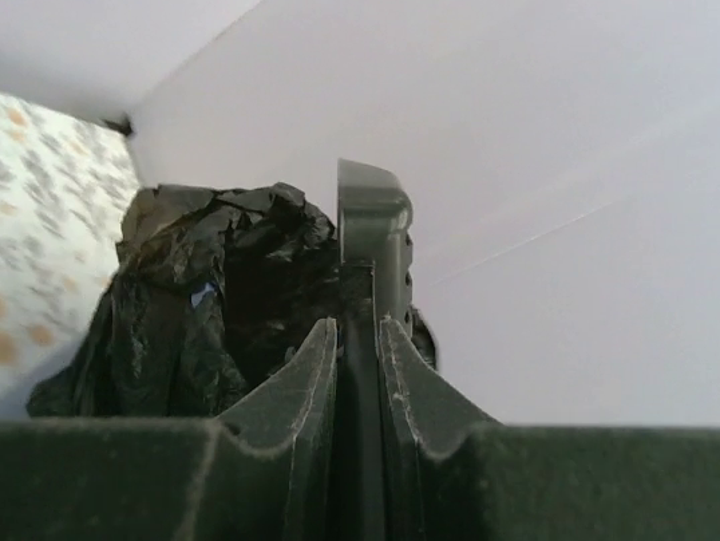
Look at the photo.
Prompt: Is the spot at (432, 248) at a shallower depth than the spot at (182, 327)?
Response: No.

Prompt: What's the camera depth reading for the spot at (329, 360)? [centimeters] Round it. Just the number.
Response: 11

Prompt: Say the depth of the spot at (574, 115). [centimeters] Round it. Just the number.
Response: 53

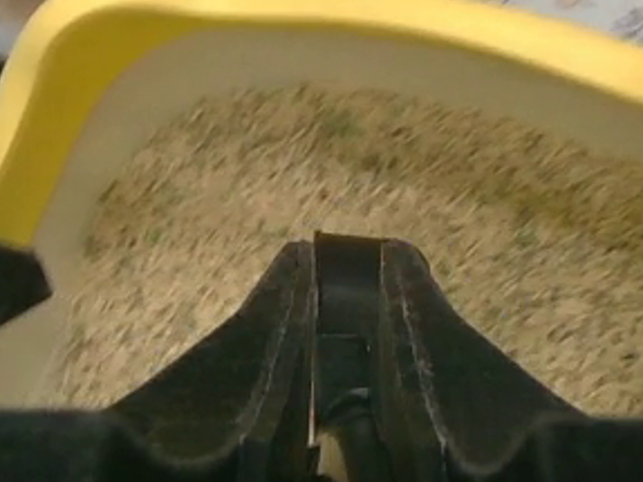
Prompt: Is the spot at (480, 411) at a shallower depth than the spot at (502, 144)?
Response: Yes.

Prompt: What's the camera depth reading for the spot at (200, 102)? [centimeters] Round it. Just the number.
Response: 36

Prompt: Say the depth of the spot at (523, 52). [centimeters] Round it. Just the number.
Response: 22

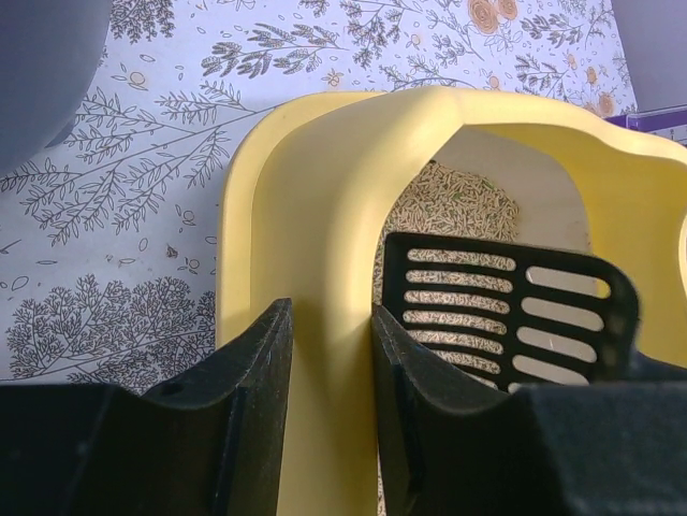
Prompt: Is the spot at (547, 334) at a shallower depth than the spot at (354, 455)?
Response: No.

Prompt: What's the camera depth reading for the spot at (308, 99)? [centimeters] Round it. Just the number.
Response: 19

Prompt: Say the depth of the spot at (559, 329). [centimeters] Round it. Just the number.
Response: 18

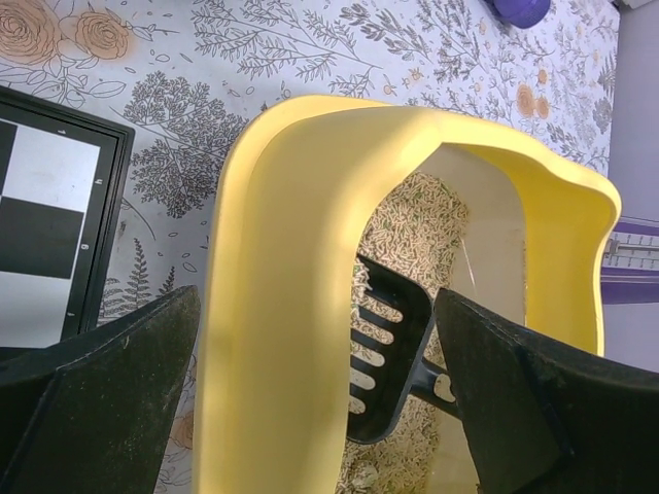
Prompt: Is the spot at (270, 412) at a shallower depth than the spot at (165, 457)?
Response: Yes.

Prompt: What's the camera depth reading for the spot at (412, 258)? [centimeters] Round it. Just the number.
Response: 34

Prompt: Say the depth of the spot at (515, 101). [centimeters] Round it. Just the number.
Response: 47

